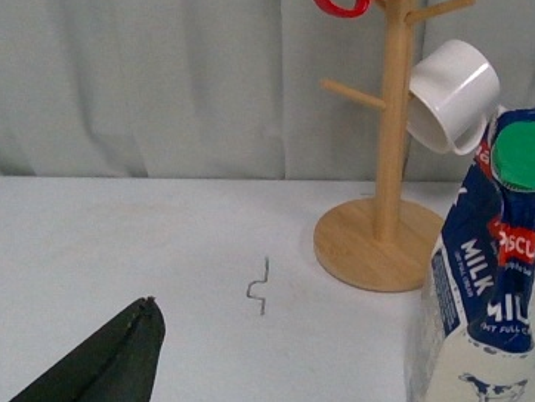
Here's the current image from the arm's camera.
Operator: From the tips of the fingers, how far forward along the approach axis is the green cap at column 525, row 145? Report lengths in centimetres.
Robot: 16.5 cm
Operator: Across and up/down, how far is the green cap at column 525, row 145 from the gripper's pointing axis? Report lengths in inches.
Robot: right by 3.1 in, down by 2.0 in
